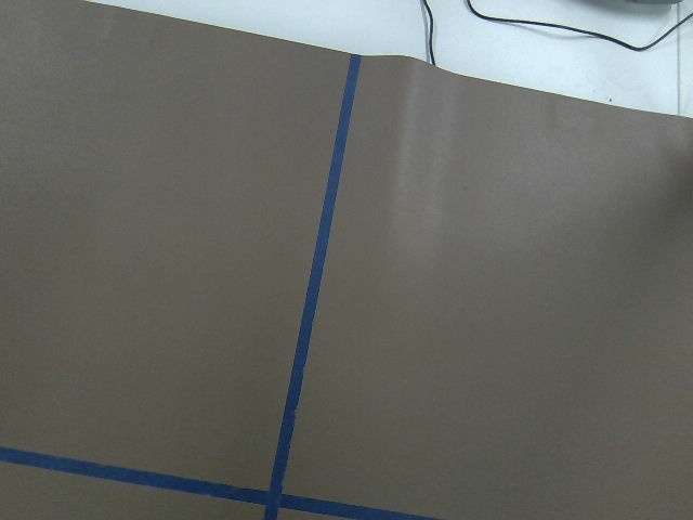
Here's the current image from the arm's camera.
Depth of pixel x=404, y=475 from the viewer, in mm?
400
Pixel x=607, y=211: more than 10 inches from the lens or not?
yes
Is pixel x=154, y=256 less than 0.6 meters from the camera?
yes
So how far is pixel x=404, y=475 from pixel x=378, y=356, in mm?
94
